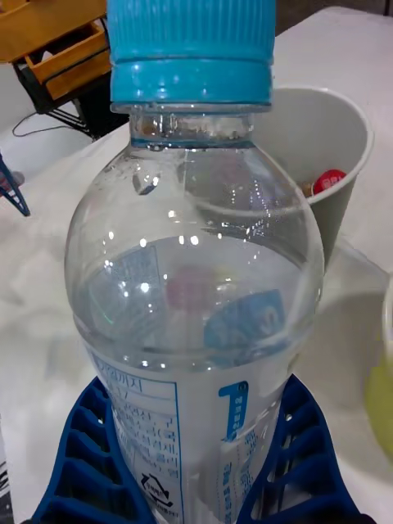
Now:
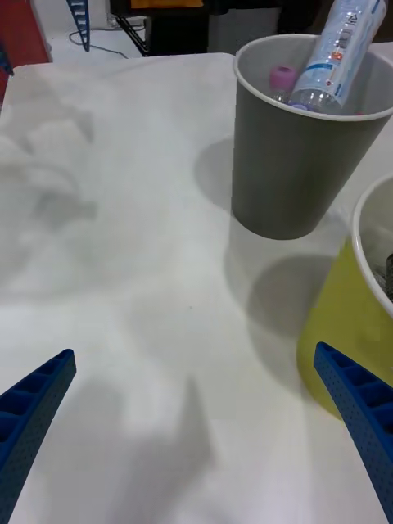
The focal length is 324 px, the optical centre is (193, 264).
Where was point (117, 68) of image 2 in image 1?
[64, 171]
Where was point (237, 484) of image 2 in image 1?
out of view
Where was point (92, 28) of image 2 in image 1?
[29, 114]
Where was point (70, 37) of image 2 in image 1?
[13, 131]
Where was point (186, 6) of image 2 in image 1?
[103, 73]
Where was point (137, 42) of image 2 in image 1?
[73, 122]
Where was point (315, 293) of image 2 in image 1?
[360, 346]
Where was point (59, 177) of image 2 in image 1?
[55, 321]
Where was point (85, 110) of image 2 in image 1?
[52, 233]
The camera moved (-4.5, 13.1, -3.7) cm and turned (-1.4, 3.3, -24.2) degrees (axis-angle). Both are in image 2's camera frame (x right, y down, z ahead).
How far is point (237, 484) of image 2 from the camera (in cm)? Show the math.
In image 1: out of view, so can't triangulate
Depth ~ 33.1 cm
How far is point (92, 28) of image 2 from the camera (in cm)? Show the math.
In image 1: (29, 114)
Lens distortion: too large to triangulate
Depth ~ 261.4 cm
